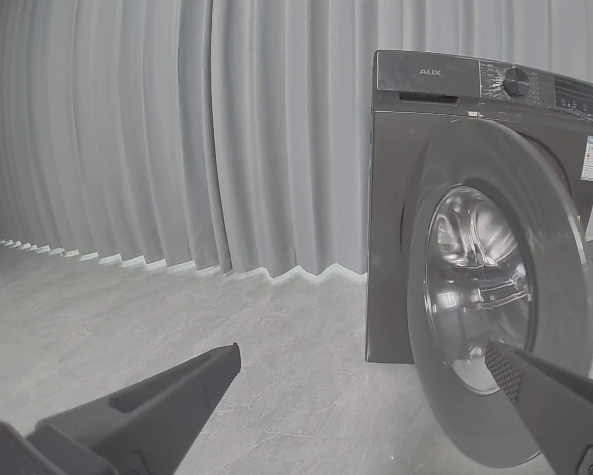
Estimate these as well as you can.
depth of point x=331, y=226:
1.183 m
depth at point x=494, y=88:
0.374 m
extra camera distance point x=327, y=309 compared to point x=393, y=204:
0.502 m
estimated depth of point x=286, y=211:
1.193 m
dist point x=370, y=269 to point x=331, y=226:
0.582 m
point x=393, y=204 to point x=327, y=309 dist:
0.625 m
